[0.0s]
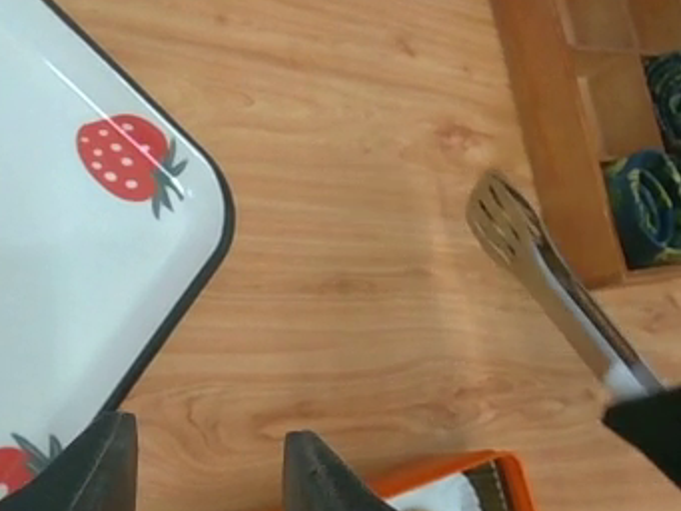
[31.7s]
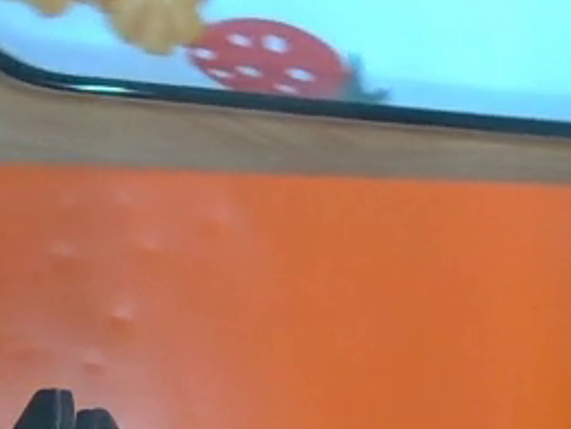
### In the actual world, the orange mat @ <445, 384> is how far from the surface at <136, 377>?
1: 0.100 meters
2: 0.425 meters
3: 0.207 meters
1

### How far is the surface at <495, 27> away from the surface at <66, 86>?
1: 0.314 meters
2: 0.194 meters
2

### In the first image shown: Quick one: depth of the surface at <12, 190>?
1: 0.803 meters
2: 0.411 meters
2

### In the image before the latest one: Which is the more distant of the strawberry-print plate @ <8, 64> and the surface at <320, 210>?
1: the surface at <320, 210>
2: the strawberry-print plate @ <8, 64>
1

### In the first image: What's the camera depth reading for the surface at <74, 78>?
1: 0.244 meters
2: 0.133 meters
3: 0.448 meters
3

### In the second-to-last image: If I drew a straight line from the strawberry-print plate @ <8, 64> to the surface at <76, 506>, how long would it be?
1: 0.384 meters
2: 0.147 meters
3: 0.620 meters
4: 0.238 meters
1

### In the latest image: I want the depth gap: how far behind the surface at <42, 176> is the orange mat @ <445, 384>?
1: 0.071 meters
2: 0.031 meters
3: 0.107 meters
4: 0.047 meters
4

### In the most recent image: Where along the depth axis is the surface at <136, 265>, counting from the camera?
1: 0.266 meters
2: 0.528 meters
1

